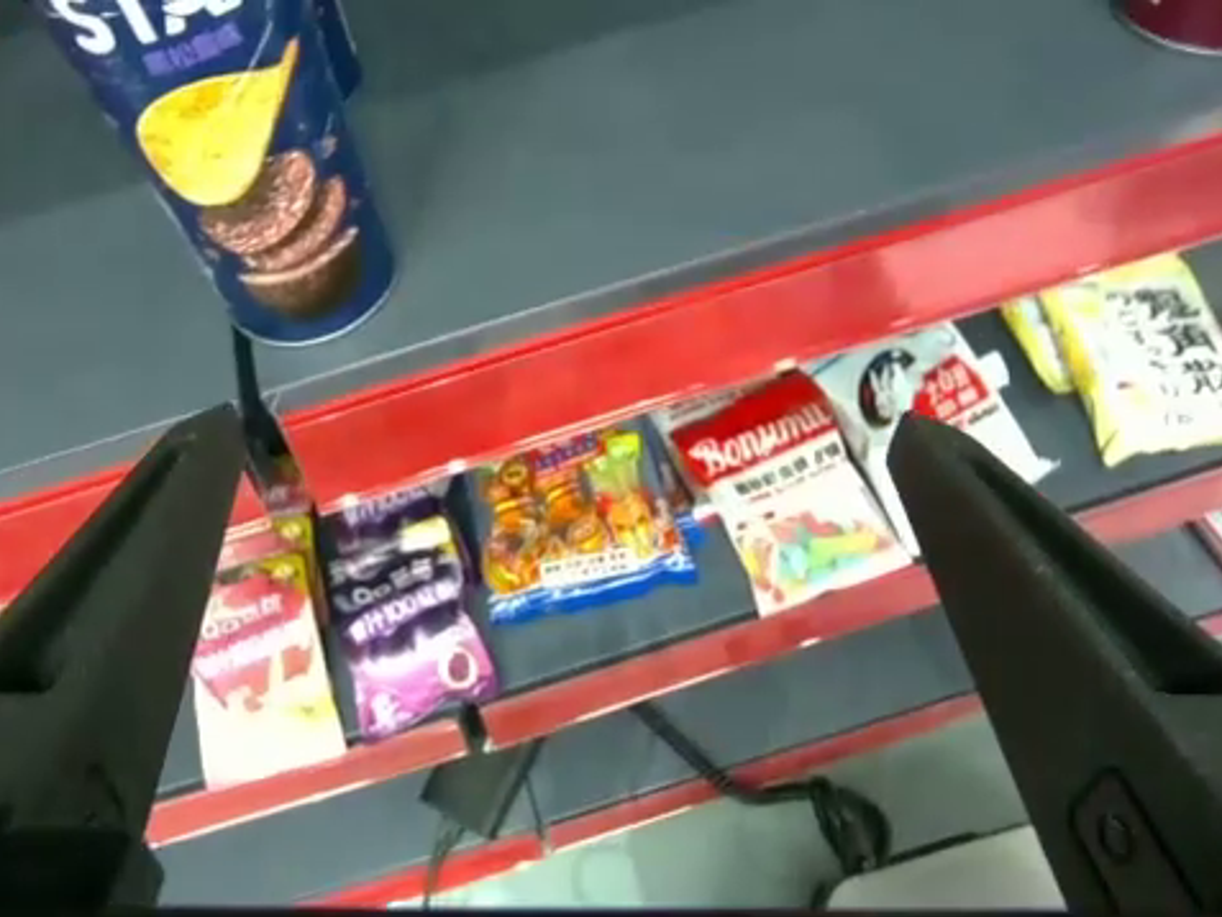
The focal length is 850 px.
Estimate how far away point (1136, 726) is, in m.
0.08
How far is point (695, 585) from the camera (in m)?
0.66
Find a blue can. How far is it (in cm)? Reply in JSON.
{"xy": [206, 67], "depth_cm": 20.9}
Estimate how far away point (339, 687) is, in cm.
65.5
